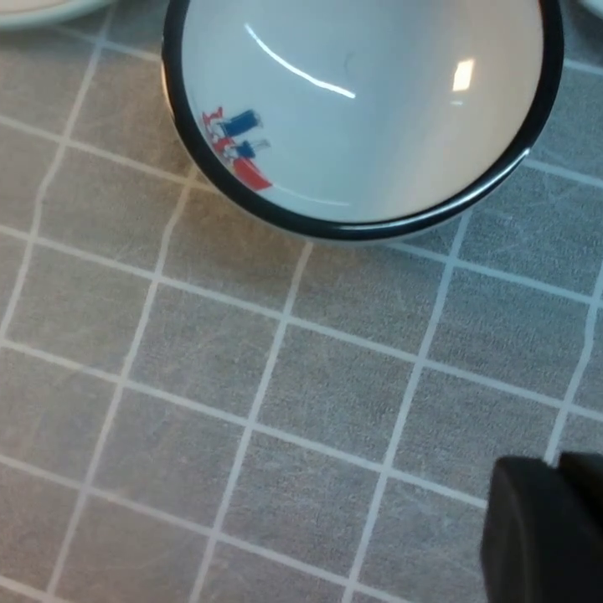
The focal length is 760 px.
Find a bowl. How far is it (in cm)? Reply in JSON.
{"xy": [361, 107], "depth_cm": 24.7}
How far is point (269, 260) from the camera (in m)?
0.268
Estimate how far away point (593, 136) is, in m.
0.262
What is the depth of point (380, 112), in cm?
24.5
